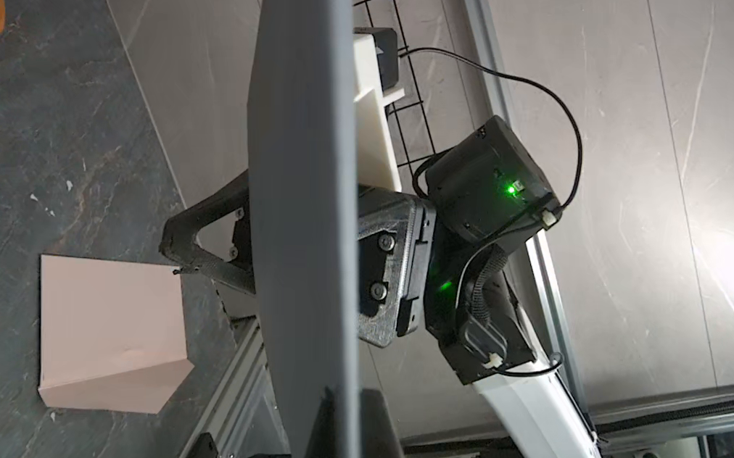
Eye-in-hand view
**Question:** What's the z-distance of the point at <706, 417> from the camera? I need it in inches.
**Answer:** roughly 30.4 inches

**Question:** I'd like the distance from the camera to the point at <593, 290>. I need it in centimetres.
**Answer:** roughly 77.0 centimetres

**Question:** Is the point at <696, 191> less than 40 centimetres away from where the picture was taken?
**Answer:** no

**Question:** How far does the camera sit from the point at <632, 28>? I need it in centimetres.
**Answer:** roughly 62.7 centimetres

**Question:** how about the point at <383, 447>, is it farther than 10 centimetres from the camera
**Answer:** no

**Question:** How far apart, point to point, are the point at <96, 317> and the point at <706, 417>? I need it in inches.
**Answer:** roughly 32.8 inches

